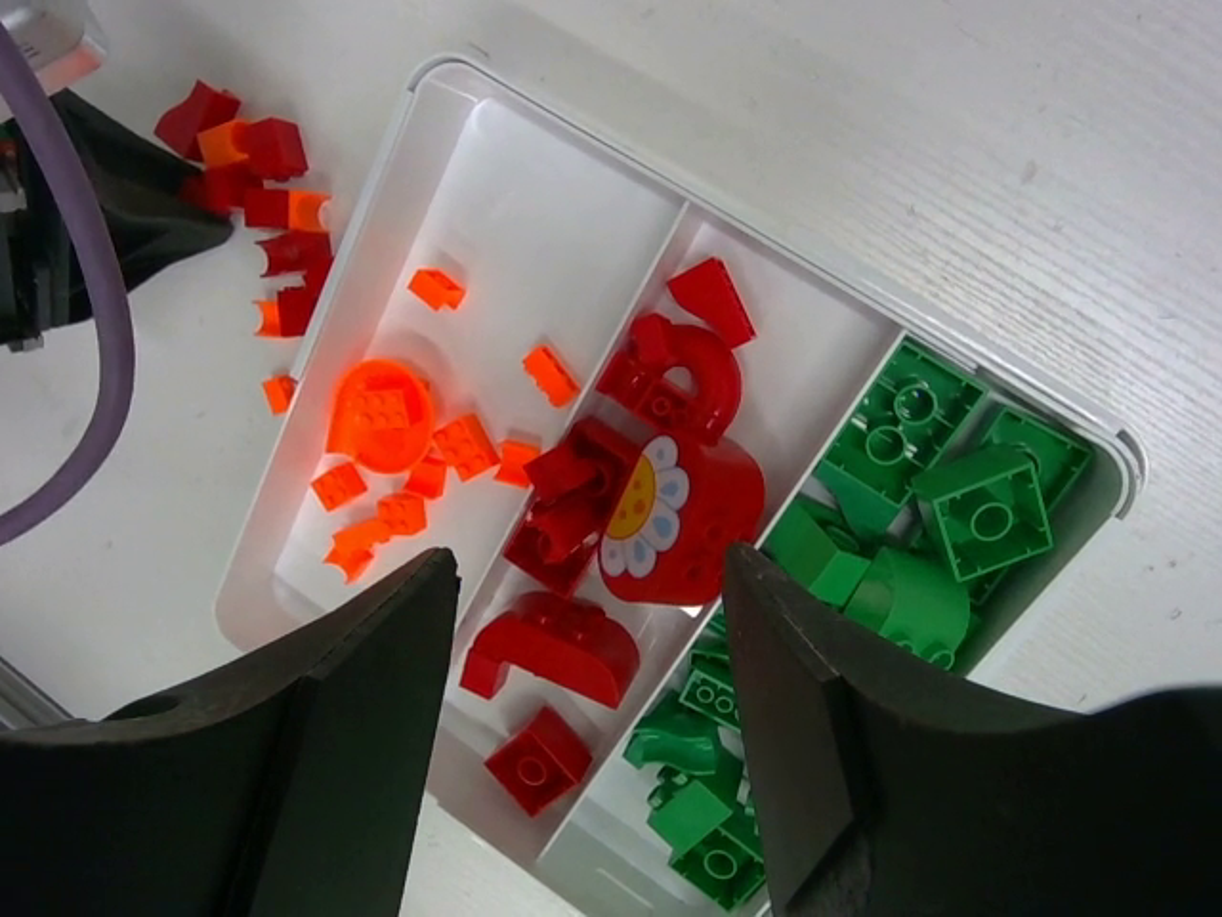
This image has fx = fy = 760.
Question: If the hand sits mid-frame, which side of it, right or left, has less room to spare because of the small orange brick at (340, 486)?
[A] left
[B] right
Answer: A

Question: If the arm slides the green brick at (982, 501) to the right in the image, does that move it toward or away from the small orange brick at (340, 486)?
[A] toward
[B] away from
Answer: B

